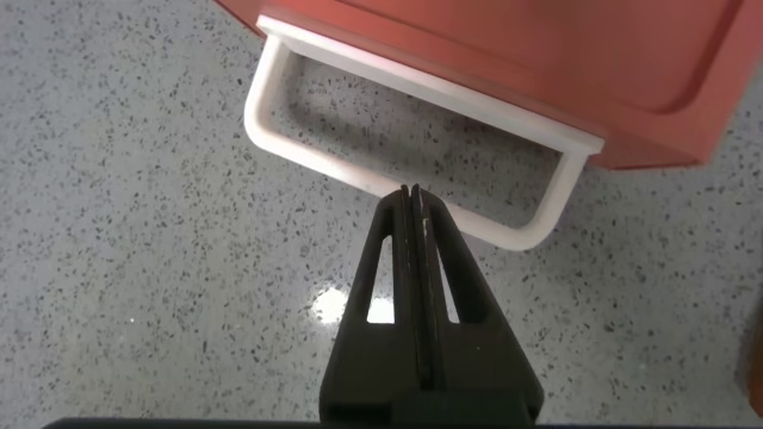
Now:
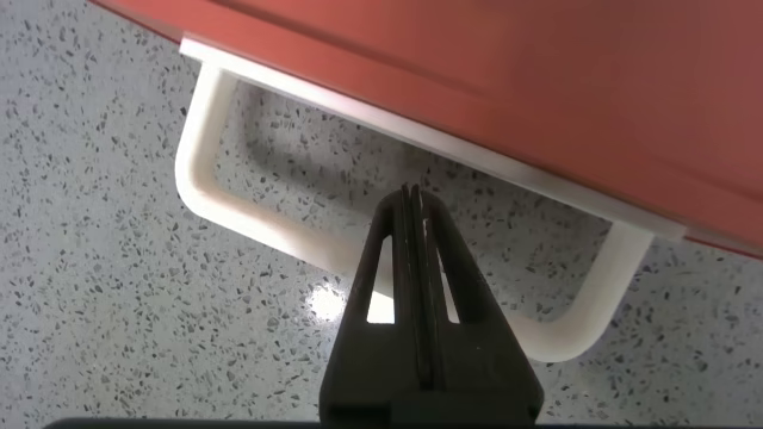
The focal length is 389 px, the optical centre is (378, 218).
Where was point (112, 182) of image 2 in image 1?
[180, 138]
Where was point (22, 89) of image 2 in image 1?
[112, 66]
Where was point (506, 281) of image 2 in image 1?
[489, 213]
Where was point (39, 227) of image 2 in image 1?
[119, 174]
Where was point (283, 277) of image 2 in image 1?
[313, 211]
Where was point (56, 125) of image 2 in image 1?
[138, 93]
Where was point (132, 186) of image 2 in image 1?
[196, 140]
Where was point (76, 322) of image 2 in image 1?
[144, 252]
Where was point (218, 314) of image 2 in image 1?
[260, 243]
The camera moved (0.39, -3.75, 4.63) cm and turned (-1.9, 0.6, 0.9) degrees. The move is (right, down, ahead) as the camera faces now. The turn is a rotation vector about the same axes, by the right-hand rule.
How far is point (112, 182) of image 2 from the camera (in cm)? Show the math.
In image 1: (180, 138)
Lens distortion: small
With the camera's turn undone = (180, 138) rotated by (1.9, -0.6, -0.9) degrees = (172, 127)
Disparity in x = 172 - 112 = 60 px
Pixels from centre = 172 - 378 = -206 px
Depth = (focal length × move right - pixels from centre × move ahead) / disparity = (389 × 0.39 - (-206) × 4.63) / 60 = (151.71 - (-953.78)) / 60 = 1105.49 / 60 = 18.4 cm
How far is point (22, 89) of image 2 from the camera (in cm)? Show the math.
In image 1: (112, 66)
Lens distortion: small
With the camera's turn undone = (112, 66) rotated by (1.9, -0.6, -0.9) degrees = (100, 54)
Disparity in x = 100 - 22 = 78 px
Pixels from centre = 100 - 378 = -278 px
Depth = (focal length × move right - pixels from centre × move ahead) / disparity = (389 × 0.39 - (-278) × 4.63) / 78 = (151.71 - (-1287.14)) / 78 = 1438.85 / 78 = 18.4 cm
